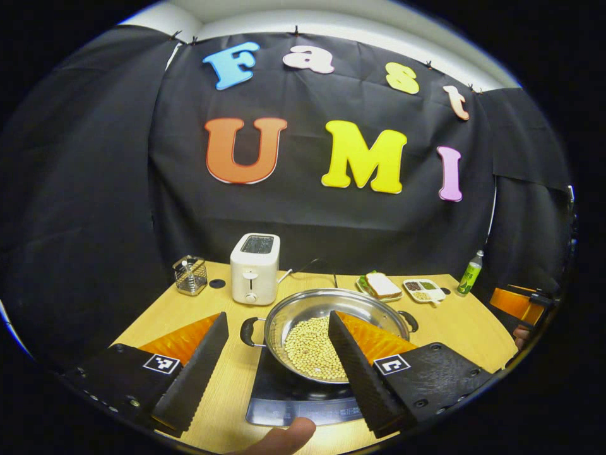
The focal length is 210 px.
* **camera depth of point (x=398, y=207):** 737 millimetres
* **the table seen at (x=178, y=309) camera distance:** 397 millimetres
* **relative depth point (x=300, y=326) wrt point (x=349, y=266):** -438 millimetres
